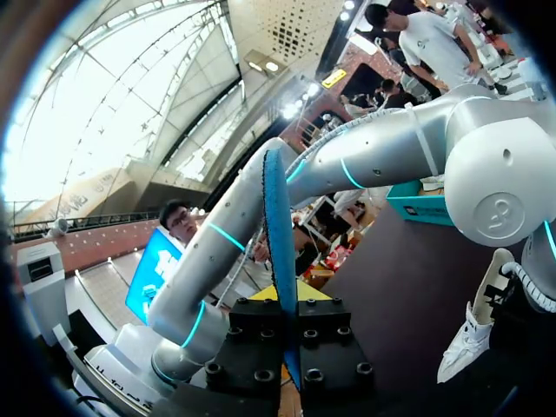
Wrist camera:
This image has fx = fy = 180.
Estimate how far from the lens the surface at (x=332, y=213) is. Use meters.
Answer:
2.73 m.
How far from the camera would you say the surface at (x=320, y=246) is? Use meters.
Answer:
2.69 m.
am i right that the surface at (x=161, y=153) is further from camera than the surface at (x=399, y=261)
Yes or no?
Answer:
Yes.
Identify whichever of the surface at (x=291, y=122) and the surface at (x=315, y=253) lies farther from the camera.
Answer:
The surface at (x=291, y=122).
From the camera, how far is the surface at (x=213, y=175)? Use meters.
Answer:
6.55 m.
